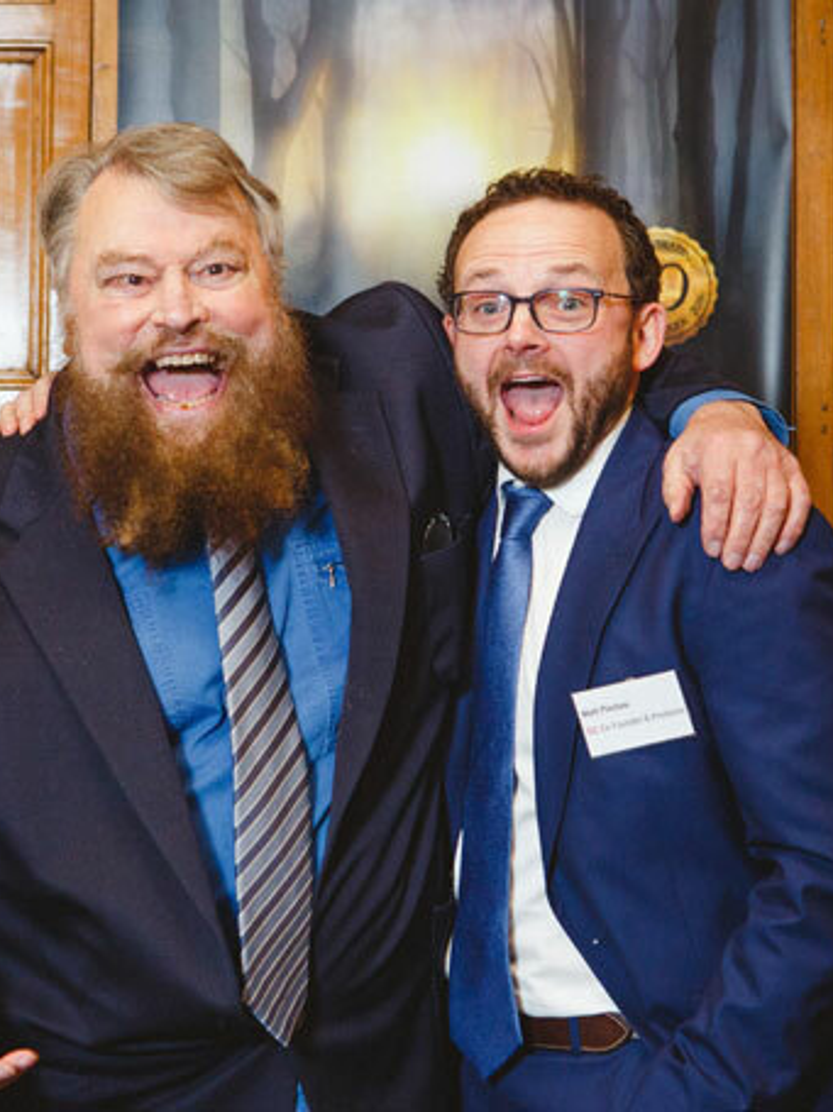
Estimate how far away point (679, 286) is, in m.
3.379
